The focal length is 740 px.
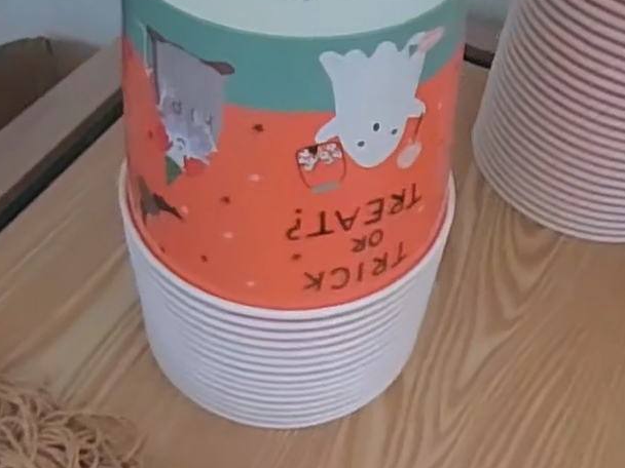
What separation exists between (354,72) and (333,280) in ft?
0.33

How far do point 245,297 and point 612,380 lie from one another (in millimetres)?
233

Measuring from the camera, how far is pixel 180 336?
1.261 feet

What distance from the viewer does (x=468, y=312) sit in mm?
450

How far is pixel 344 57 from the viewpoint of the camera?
23.2cm

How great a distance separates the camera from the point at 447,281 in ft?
1.52

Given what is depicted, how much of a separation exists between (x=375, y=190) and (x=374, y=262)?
0.134 feet

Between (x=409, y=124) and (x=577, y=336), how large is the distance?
0.23 metres

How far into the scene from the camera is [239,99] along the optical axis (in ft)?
0.80

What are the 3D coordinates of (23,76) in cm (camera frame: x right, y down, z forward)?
(-36.8, -20.1, 93.5)

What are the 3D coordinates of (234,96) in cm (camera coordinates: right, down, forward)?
(-2.6, -4.6, 24.4)

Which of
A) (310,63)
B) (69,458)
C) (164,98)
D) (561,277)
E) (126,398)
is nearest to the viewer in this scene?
(310,63)

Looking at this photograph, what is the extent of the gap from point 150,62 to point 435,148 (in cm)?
11.6

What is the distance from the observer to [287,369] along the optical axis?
1.267 ft

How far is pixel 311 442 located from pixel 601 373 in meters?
0.17

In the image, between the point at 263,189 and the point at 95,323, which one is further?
the point at 95,323

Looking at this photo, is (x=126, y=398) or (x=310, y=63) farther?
(x=126, y=398)

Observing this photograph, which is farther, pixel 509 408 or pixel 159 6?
pixel 509 408

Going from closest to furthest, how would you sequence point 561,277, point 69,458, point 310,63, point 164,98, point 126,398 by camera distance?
1. point 310,63
2. point 164,98
3. point 69,458
4. point 126,398
5. point 561,277

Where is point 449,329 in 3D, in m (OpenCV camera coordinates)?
(0.082, 0.057, 0.441)

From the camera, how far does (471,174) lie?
527 mm

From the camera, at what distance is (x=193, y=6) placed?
239mm

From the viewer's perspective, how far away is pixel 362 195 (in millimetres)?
280
